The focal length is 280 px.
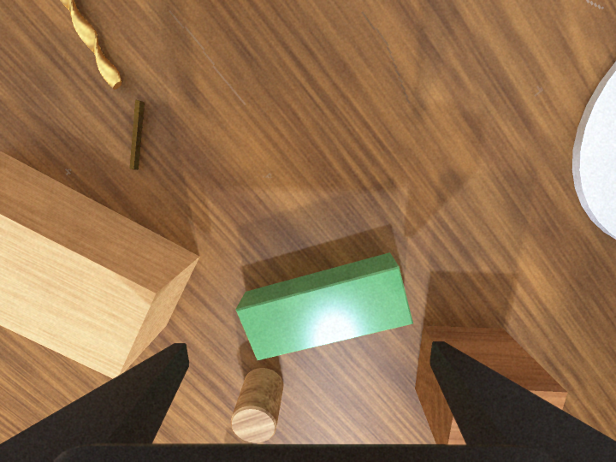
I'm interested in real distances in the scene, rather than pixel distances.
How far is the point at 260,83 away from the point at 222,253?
84 mm

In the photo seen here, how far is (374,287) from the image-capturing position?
12.9 cm

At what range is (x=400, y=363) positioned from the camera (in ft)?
0.529

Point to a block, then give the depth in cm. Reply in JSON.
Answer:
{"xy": [325, 307], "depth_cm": 13.3}

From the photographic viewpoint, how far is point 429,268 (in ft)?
0.477

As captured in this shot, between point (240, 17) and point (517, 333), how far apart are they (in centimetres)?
20.4

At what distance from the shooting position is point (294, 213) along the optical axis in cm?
14.1

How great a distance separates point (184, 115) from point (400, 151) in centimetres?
10.2

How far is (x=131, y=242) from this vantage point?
13.1cm

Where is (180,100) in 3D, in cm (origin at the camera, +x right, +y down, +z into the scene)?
(-5.8, -6.0, 13.0)

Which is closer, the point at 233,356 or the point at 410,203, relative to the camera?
the point at 410,203

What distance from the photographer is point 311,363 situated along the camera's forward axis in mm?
165

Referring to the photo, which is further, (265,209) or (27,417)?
(27,417)

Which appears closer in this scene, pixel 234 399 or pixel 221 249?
pixel 221 249

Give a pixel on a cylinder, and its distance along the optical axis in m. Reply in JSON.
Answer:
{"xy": [257, 405], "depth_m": 0.142}

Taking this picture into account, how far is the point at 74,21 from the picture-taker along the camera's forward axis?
0.118m

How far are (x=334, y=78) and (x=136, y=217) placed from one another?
0.119m

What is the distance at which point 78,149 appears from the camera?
0.139m

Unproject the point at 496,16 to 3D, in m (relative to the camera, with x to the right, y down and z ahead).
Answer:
(0.076, -0.087, 0.115)
